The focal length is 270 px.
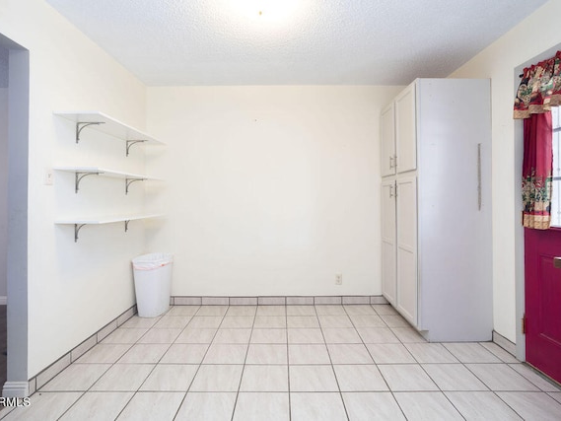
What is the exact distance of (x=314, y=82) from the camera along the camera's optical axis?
302 cm

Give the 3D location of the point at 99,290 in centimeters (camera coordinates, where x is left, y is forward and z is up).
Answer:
(154, 227, -67)

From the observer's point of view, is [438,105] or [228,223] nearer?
[438,105]

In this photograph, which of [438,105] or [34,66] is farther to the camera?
[438,105]

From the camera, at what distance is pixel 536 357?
1.95 m

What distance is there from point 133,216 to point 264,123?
169cm

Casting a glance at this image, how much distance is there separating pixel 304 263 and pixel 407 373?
145 centimetres

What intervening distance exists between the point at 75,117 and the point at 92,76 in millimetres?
509

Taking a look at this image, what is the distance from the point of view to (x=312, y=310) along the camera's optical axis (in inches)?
118

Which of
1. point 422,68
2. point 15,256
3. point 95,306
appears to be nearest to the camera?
point 15,256

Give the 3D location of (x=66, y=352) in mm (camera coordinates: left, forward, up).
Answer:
(1530, 1907, -1013)

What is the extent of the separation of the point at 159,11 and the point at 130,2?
0.17m

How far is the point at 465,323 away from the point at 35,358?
3.13 meters

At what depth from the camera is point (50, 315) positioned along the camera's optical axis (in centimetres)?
176

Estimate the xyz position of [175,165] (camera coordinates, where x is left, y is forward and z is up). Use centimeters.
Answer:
(119, 308, 52)

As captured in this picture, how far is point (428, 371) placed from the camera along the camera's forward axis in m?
1.93

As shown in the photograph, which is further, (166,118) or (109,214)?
(166,118)

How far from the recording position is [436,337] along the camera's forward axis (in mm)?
2323

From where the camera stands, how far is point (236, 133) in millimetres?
3103

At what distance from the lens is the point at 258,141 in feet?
10.2

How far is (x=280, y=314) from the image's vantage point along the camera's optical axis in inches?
114

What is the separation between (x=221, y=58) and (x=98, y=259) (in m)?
2.07

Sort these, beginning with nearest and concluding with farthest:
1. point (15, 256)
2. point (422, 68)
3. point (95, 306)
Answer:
point (15, 256), point (95, 306), point (422, 68)
